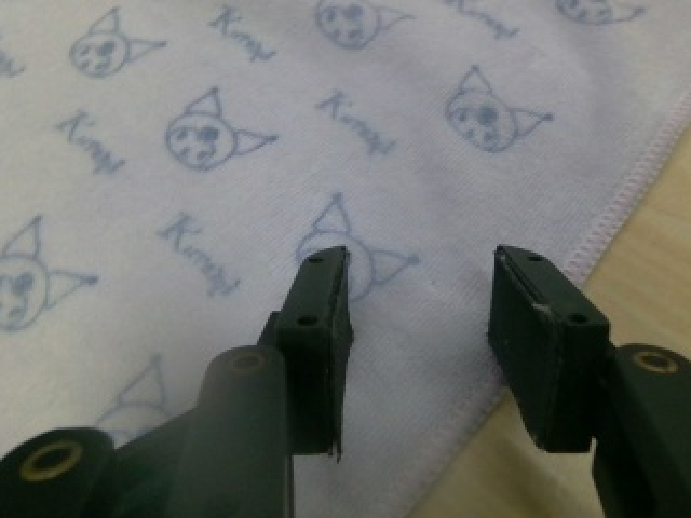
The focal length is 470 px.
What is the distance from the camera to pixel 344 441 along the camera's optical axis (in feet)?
0.317

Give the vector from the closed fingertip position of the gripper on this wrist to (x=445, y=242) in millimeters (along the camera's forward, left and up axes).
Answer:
(8, -9, 11)

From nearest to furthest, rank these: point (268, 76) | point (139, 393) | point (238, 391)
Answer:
point (238, 391)
point (139, 393)
point (268, 76)

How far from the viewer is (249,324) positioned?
0.115 metres

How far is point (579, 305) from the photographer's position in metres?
0.072

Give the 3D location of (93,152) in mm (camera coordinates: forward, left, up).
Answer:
(162, 83, 36)

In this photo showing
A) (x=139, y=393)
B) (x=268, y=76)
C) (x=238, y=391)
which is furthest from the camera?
(x=268, y=76)

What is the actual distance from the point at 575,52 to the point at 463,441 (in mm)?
124

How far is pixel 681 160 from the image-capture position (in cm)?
13.2

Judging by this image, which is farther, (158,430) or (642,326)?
(642,326)

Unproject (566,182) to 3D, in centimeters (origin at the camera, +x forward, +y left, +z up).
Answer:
(12.0, -5.9, 2.0)

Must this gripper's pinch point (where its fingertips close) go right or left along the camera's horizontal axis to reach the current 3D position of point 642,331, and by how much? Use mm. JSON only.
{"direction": "right", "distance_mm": 60}

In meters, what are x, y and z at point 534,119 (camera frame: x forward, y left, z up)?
(0.132, -0.055, 0.040)

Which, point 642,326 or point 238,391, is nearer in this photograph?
point 238,391

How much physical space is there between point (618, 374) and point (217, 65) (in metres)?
0.162

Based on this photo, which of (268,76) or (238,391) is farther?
(268,76)

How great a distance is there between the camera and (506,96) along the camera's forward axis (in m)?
0.140

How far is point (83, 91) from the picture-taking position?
176 mm

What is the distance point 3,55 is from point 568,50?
20.6 centimetres

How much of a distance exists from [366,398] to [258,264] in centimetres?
4.7

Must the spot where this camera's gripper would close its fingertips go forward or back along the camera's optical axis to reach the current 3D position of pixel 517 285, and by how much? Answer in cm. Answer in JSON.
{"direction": "back", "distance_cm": 2.8}

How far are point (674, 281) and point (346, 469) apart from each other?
0.324 ft

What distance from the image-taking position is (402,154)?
0.453 feet

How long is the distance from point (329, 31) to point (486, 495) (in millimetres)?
154

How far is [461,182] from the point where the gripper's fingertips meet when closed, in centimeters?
3.5

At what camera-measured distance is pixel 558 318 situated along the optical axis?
6.9 centimetres

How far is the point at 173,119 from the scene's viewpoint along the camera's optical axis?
0.163 m
